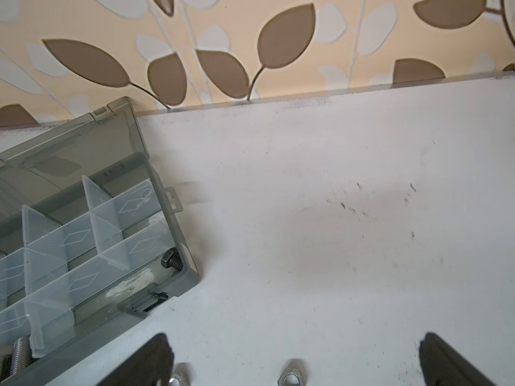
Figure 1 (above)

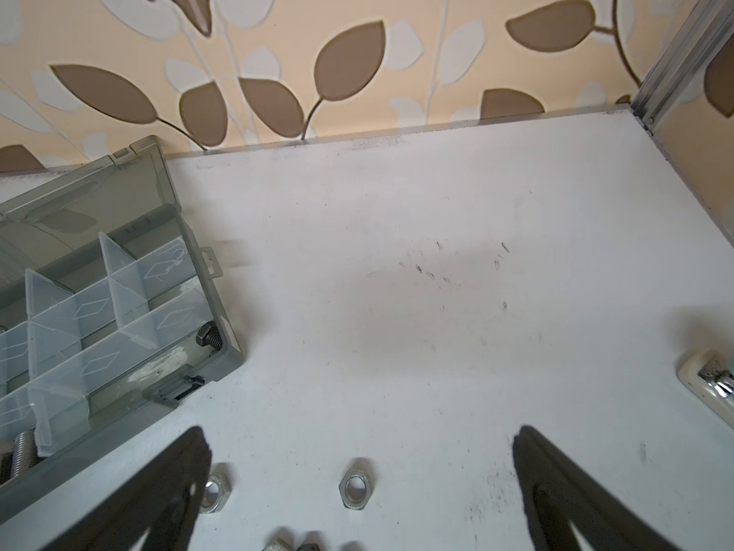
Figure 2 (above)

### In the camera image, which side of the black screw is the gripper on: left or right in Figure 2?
Right

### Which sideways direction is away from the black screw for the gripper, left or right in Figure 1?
Right

